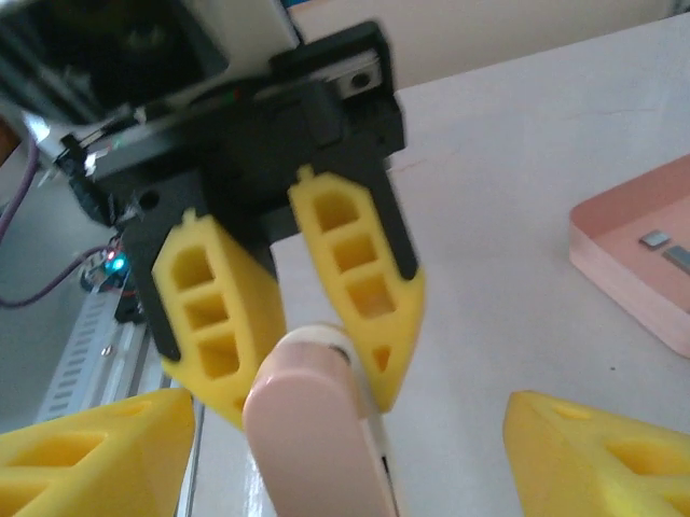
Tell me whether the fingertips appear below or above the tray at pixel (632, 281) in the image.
The fingertips appear below the tray at pixel (632, 281) in the image.
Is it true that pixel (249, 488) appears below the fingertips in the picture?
Yep.
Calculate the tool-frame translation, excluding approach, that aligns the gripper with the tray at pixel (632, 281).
Shift 184 millimeters right and 63 millimeters down.
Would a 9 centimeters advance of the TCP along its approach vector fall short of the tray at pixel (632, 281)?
Yep.
